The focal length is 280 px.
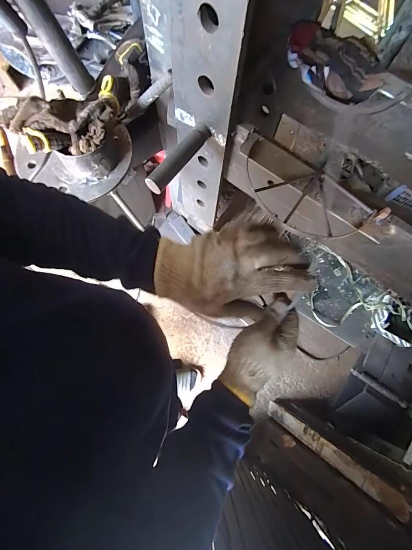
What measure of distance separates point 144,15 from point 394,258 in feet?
2.088

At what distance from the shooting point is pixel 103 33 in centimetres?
70.1

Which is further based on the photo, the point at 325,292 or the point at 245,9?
the point at 325,292

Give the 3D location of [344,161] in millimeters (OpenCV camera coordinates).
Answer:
(726, -593, 1449)

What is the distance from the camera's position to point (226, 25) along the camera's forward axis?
1.120ft

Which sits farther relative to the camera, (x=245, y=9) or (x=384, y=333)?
(x=384, y=333)

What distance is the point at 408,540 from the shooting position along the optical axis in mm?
660

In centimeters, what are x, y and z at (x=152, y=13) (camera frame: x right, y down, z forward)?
(-9.4, -46.0, 48.6)

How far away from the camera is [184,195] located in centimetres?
80.0

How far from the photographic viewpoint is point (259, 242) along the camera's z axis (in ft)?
1.008

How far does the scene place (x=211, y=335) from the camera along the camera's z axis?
1316mm

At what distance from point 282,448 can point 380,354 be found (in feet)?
1.641

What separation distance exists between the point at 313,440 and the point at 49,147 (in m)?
1.122

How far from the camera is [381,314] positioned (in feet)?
3.013

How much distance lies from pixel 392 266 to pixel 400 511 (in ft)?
1.948

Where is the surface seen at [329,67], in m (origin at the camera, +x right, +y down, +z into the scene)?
(0.223, -0.373, 0.498)

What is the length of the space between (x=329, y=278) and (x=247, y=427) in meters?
0.801

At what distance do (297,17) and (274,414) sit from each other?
1258 mm

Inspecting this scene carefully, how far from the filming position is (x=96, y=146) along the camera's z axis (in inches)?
19.82

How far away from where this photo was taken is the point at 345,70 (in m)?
0.503

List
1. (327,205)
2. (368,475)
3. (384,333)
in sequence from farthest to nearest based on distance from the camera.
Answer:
1. (384,333)
2. (368,475)
3. (327,205)

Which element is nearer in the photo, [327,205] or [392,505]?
[327,205]

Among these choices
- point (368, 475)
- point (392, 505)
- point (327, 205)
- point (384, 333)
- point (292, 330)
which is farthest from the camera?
point (384, 333)
